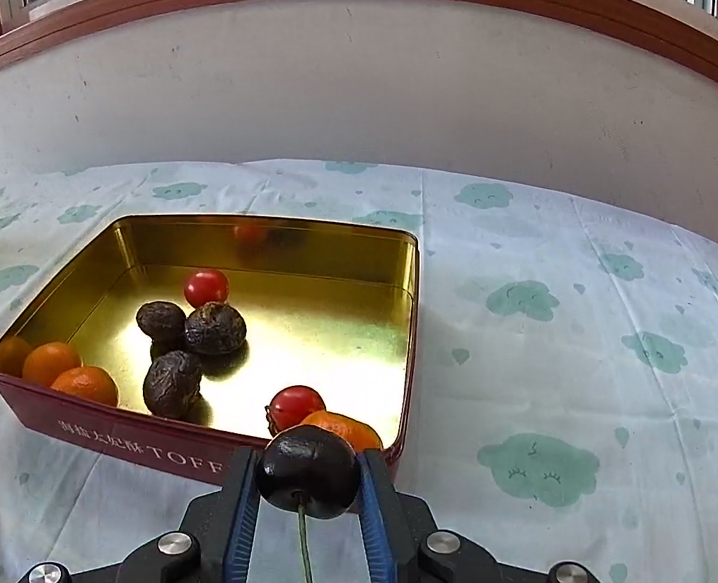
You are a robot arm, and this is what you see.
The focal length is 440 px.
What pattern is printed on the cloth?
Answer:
It has green clouds with little sleepy faces and small drops on a pale background.
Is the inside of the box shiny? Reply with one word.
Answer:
Yes
depth check: the point at (308, 155) vs the point at (300, 270), which is farther
Answer:
The point at (308, 155).
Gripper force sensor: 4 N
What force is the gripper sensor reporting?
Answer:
4 N
What's the distance to the point at (115, 280) from the camera position in cm?
Answer:
Approx. 31.8 centimeters.
Under 4.2 centimeters from the camera, the dark cherry located at (307, 471)? Write 1 for yes and 0 for no.
Answer:
0
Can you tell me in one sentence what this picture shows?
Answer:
A gripper holds a dark, cherry-like fruit by a gold-lined tin containing orange fruits, small red ones and wrinkled dark ones, on a patterned cloth.
